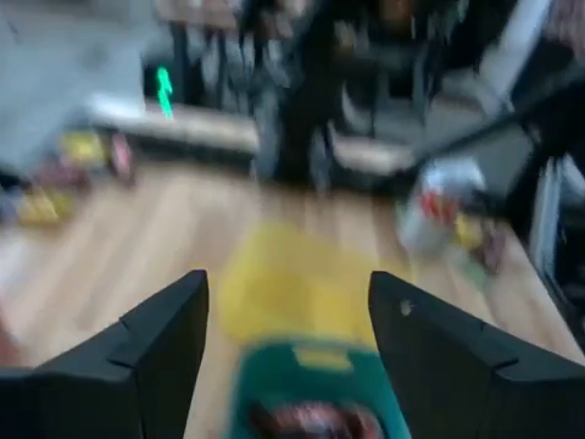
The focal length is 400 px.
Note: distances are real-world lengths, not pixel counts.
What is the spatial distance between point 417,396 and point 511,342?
0.077 feet

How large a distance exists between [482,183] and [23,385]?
742 mm

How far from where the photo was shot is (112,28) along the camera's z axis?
386.5cm

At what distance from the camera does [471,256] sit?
577mm

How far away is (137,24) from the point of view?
4095 millimetres

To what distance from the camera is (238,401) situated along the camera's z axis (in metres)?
0.300

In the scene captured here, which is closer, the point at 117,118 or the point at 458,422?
the point at 458,422

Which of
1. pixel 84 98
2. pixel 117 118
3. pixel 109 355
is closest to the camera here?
pixel 109 355

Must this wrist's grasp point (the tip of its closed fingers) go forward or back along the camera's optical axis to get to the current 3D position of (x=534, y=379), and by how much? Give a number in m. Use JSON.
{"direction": "back", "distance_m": 0.052}

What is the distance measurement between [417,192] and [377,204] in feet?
0.407

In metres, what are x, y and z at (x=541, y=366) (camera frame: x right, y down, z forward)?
(0.038, 0.022, 0.063)

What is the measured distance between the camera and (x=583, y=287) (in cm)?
73.6

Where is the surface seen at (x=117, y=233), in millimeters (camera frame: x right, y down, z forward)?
(-228, 18, 495)

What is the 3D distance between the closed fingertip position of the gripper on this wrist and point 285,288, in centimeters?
36.8

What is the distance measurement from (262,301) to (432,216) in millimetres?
242

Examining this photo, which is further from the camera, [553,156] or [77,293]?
[553,156]

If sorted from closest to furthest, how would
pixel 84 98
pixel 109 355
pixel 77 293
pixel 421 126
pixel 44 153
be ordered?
pixel 109 355 < pixel 77 293 < pixel 44 153 < pixel 421 126 < pixel 84 98

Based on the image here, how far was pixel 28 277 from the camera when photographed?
0.416 meters

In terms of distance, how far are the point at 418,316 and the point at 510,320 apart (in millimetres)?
492

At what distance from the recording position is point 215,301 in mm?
441

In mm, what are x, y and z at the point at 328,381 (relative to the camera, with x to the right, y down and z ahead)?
(31, 143, 351)

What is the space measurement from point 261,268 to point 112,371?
1.420 feet

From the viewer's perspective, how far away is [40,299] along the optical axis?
1.304ft

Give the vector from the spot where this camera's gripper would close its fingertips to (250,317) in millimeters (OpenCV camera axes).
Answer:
(-47, 88, 322)

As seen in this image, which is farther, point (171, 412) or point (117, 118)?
point (117, 118)

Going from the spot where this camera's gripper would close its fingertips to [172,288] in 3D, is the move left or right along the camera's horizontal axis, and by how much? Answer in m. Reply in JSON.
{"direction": "left", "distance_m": 0.028}

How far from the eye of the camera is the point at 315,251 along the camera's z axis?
462 millimetres
